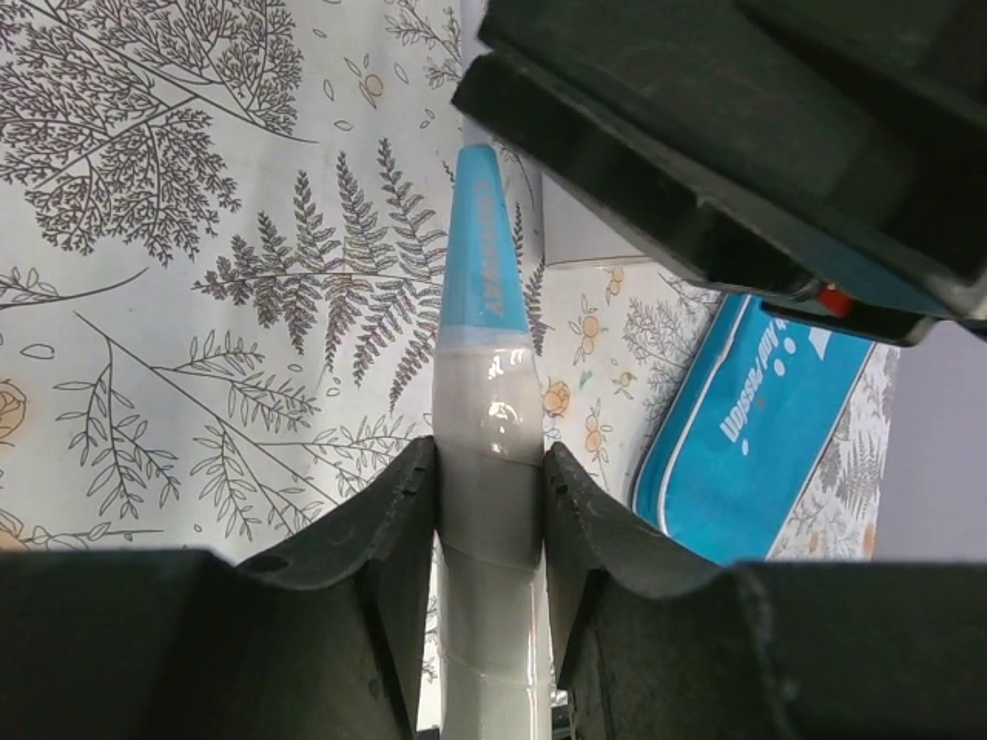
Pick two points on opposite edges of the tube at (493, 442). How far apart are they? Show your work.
Physical size ≈ 2.4 cm
Edges: (437, 444), (542, 441)
Size in pixels = √((542 − 437)² + (444 − 441)²) = 105 px
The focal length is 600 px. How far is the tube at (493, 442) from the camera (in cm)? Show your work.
Depth = focal length × physical size ÷ size in pixels = 600 × 2.4 ÷ 105 = 13.7 cm
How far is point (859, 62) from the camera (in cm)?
8.1
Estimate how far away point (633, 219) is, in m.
0.146
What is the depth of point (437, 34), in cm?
23.8
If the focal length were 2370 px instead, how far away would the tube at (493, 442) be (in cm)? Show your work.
Depth = focal length × physical size ÷ size in pixels = 2370 × 2.4 ÷ 105 = 54.2 cm
